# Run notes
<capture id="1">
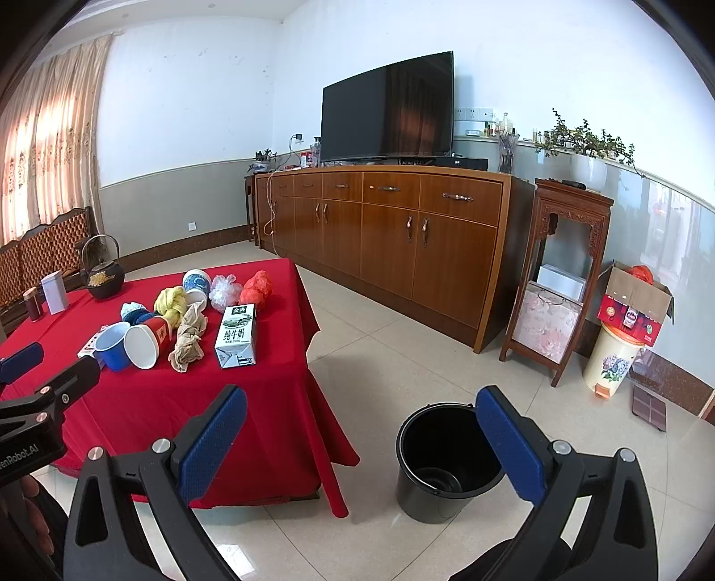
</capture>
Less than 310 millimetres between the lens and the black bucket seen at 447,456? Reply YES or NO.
NO.
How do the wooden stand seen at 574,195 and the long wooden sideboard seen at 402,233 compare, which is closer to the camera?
The wooden stand.
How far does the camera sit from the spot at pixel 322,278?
1944 millimetres.
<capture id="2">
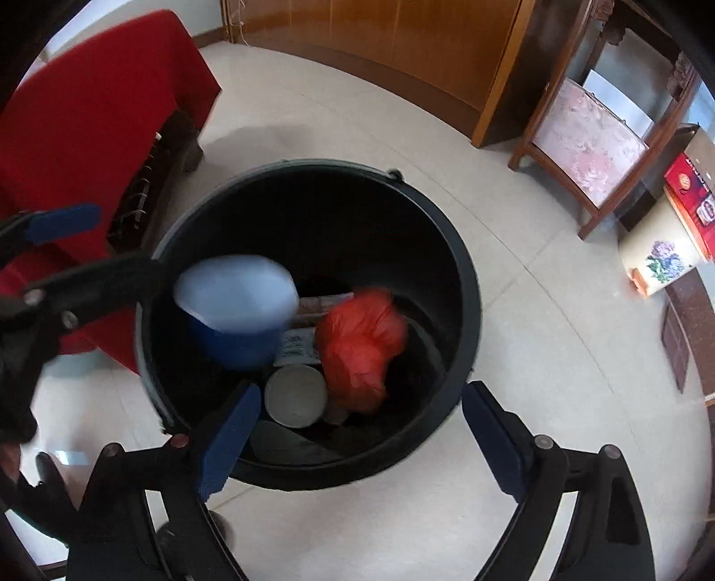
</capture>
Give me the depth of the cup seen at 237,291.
178 millimetres.
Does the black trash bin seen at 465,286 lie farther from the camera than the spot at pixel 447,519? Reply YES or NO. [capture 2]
NO.
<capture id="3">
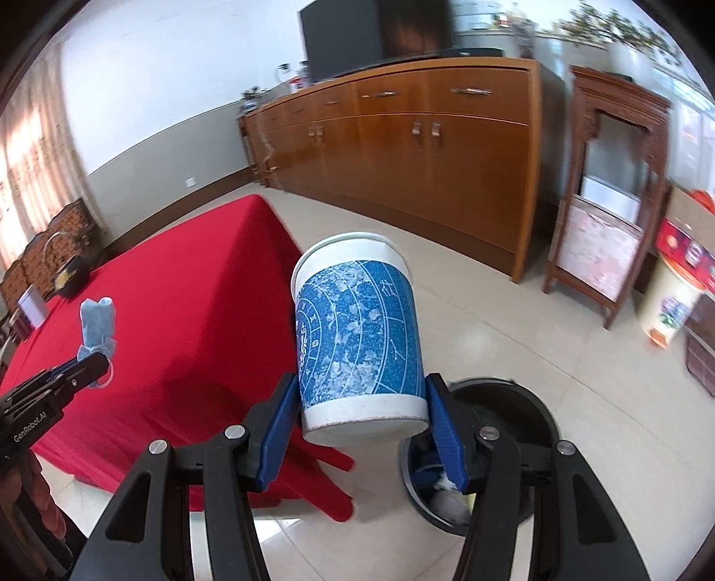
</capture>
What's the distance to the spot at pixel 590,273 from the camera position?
672 millimetres.
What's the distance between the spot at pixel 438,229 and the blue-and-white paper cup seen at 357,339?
1102 millimetres.
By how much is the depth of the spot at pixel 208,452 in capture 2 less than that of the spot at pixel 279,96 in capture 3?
1804 millimetres.
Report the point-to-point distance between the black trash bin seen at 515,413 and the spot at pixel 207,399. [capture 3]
459 millimetres.
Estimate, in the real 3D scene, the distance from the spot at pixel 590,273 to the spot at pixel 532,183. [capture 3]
361 millimetres.
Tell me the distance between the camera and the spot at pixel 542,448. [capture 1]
64 millimetres.
